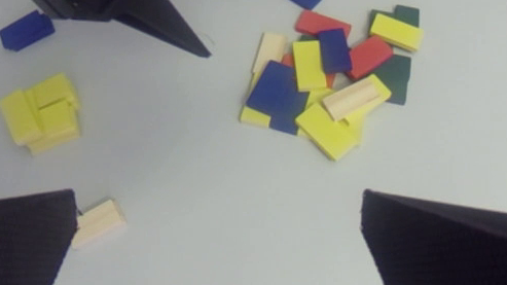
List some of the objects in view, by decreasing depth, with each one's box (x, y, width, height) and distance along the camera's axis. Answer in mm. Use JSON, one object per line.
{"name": "red block", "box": [295, 10, 57, 27], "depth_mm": 379}
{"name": "yellow block", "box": [252, 32, 35, 42], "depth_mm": 371}
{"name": "yellow block", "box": [370, 13, 52, 38], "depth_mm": 358}
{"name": "red block", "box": [349, 36, 44, 44], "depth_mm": 351}
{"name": "blue block", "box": [317, 29, 35, 45], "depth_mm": 348}
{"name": "dark green block", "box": [372, 55, 39, 50], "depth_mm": 347}
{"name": "yellow block", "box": [29, 73, 52, 38], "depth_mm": 346}
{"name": "yellow block", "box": [292, 40, 35, 53], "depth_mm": 345}
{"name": "blue block", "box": [246, 62, 58, 55], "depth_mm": 345}
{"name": "yellow block", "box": [322, 74, 69, 46], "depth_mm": 327}
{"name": "yellow block", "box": [296, 105, 62, 56], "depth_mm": 317}
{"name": "yellow block", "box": [71, 200, 54, 47], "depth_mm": 304}

